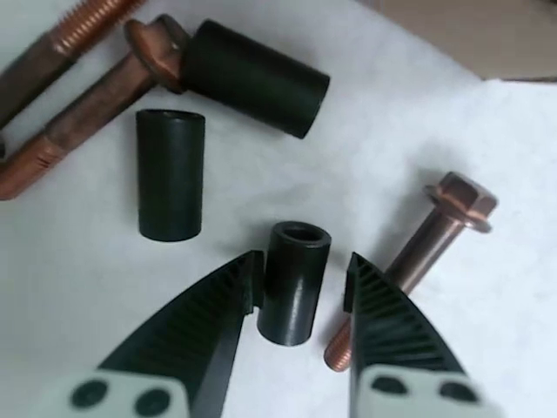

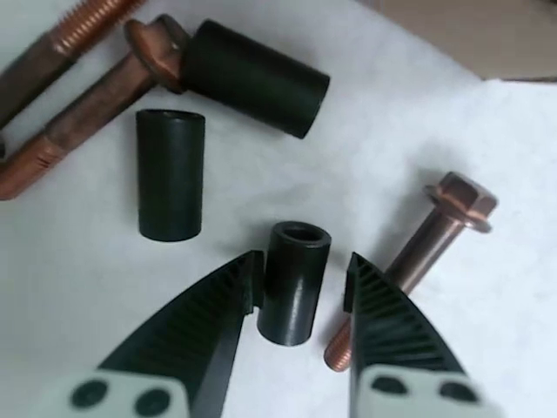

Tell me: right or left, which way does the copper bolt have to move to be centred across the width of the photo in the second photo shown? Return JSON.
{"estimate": "left"}
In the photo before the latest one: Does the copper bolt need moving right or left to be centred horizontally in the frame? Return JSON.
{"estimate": "left"}
